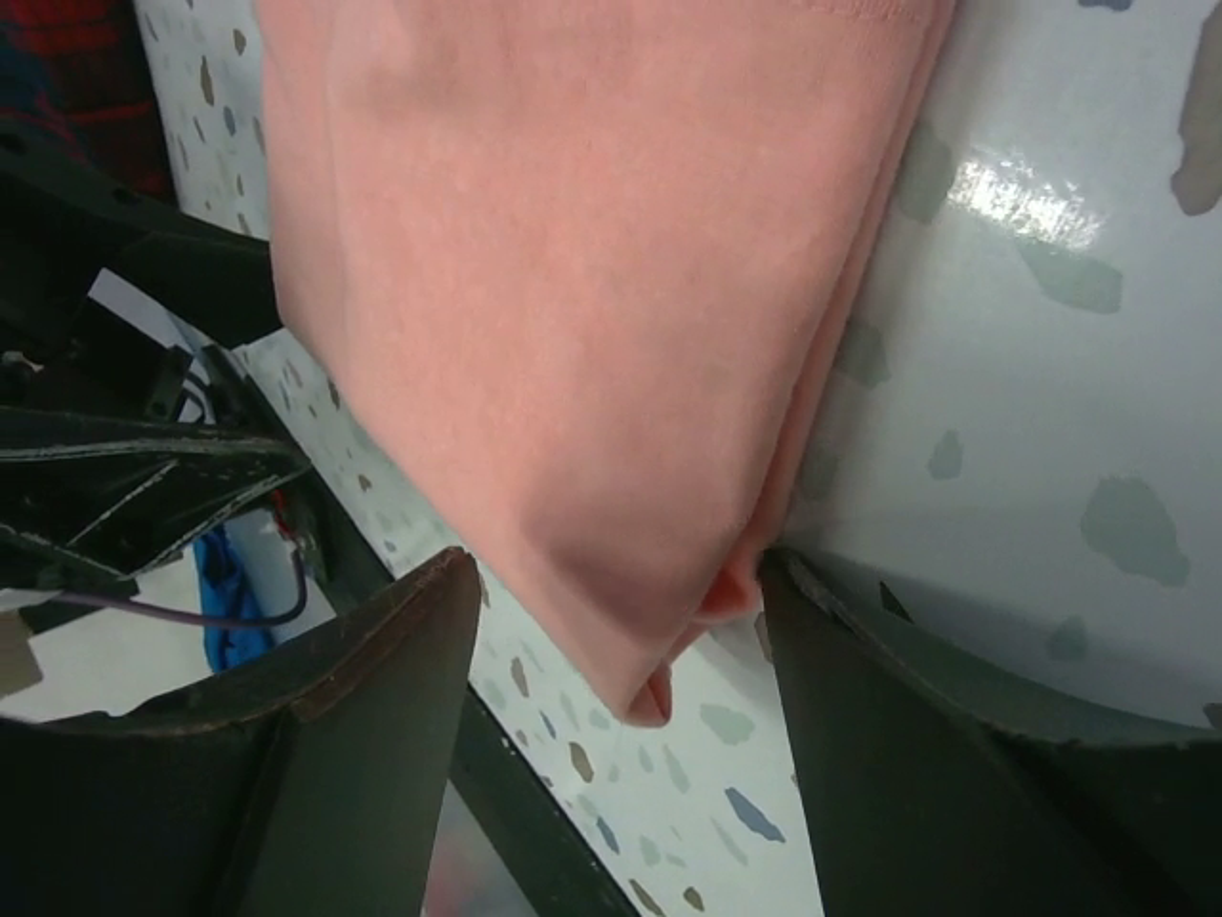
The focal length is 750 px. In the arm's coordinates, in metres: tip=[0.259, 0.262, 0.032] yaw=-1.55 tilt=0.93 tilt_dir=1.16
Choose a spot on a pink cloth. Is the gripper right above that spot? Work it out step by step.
Pink cloth: at (575, 228)
Going straight down, the gripper lands at: (619, 560)
Offset right in the picture ≈ -0.018 m
Offset up in the picture ≈ 0.060 m
Picture right, in the arm's axes = (cos(yaw), sin(yaw)) = (cos(-1.55), sin(-1.55)) = (0.021, -1.000)
Picture up, in the arm's axes = (-sin(yaw), cos(yaw)) = (1.000, 0.021)
Move = offset right · picture right + offset up · picture up = -0.018 · (0.021, -1.000) + 0.060 · (1.000, 0.021) = (0.060, 0.019) m
Goal = tip + move = (0.259, 0.262) + (0.060, 0.019) = (0.319, 0.281) m
Length of the move = √(0.060² + 0.019²) = 0.063 m
Lined up (within 0.02 m)? 0.063 ≥ 0.02, so no
